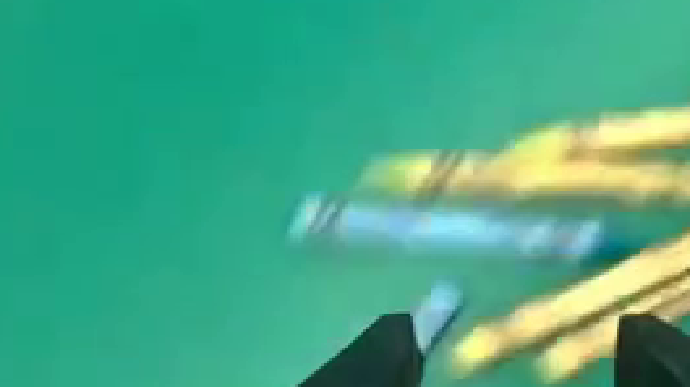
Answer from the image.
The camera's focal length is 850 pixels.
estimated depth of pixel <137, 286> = 237 mm
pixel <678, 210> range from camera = 219 mm
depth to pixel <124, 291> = 237 mm
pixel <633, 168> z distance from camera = 224 mm
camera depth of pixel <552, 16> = 242 mm
